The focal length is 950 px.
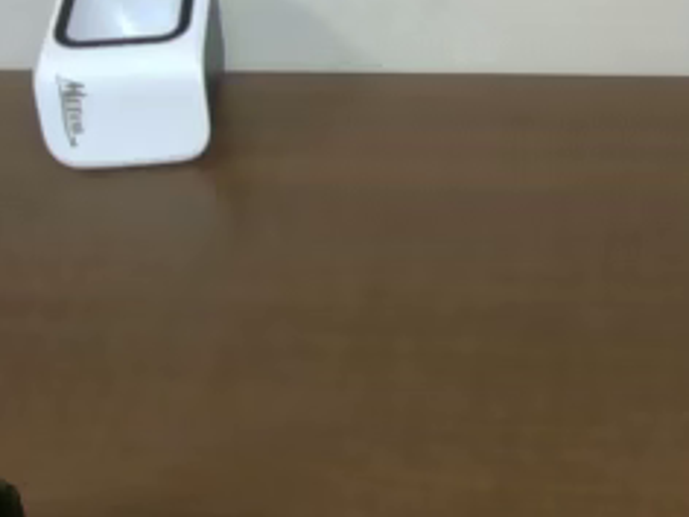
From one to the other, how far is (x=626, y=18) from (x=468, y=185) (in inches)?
6.96

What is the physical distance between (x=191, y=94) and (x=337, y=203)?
3.98 inches

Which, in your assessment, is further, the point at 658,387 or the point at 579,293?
the point at 579,293

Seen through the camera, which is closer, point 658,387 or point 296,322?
point 658,387

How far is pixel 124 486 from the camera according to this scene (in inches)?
13.66

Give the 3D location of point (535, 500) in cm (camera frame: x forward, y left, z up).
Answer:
(31.6, -6.4, -8.0)

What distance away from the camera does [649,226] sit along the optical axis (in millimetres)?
446

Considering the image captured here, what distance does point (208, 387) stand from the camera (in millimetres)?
384

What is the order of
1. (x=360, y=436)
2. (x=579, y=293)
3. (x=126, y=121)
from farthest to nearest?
(x=126, y=121) → (x=579, y=293) → (x=360, y=436)

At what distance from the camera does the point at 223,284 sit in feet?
1.46

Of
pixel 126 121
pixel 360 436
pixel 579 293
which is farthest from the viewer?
pixel 126 121

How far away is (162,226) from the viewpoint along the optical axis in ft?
1.62

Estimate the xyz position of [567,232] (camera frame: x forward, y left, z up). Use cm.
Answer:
(44.9, -10.9, 1.3)

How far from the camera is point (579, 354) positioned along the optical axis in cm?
37.4

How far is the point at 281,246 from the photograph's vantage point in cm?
46.5

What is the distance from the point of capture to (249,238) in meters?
0.47

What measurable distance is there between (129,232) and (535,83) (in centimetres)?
27.1

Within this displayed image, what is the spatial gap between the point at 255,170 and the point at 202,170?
29mm

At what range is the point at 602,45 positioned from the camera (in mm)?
587

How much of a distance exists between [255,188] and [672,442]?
268mm

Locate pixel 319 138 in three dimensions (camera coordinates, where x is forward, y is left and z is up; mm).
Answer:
(560, 12, 70)

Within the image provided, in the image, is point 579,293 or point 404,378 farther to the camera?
point 579,293
